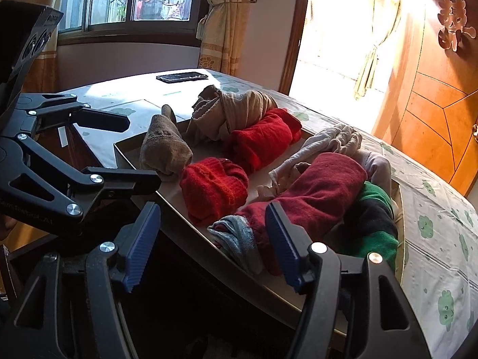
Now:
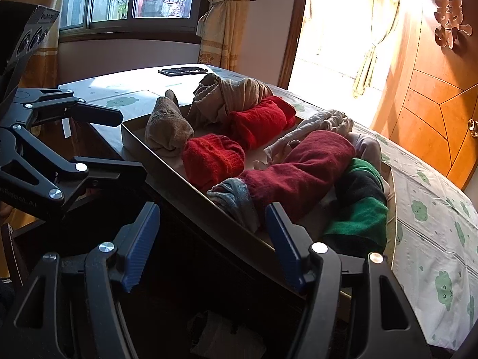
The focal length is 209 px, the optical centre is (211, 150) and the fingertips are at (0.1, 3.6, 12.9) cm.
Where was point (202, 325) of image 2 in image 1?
[202, 350]
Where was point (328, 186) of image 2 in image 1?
[338, 220]
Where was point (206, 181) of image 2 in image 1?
[207, 215]
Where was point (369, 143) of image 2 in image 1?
[380, 163]
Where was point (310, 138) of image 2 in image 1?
[320, 163]
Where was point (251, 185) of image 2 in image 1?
[256, 230]
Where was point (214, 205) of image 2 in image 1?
[214, 247]
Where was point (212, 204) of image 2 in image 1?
[212, 246]
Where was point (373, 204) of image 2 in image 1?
[384, 240]
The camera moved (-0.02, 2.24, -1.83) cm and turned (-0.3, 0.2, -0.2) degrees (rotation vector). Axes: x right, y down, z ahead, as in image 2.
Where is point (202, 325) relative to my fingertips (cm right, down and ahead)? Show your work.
Same point in image 1: (202, 350)
Lens distortion: too large to triangulate
Depth by eye ≈ 17.6 cm
Right of the camera ≈ -1.0 cm
Down from the camera ≈ 20.0 cm
From the fingertips = (right, down, depth) - fingertips = (-1.0, 20.0, 17.6) - (0.1, 3.6, 12.9) = (-1.1, 16.4, 4.7) cm
Between the fingers? no
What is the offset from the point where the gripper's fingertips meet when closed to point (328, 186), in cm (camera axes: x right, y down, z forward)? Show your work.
Same point in image 1: (338, 220)
Lens distortion: too large to triangulate
Depth by eye ≈ 14.4 cm
Right of the camera ≈ 9.2 cm
Down from the camera ≈ 2.9 cm
From the fingertips = (right, down, depth) - fingertips = (9.2, 2.9, 14.4) - (0.1, 3.6, 12.9) = (9.1, -0.7, 1.5) cm
Between the fingers? no
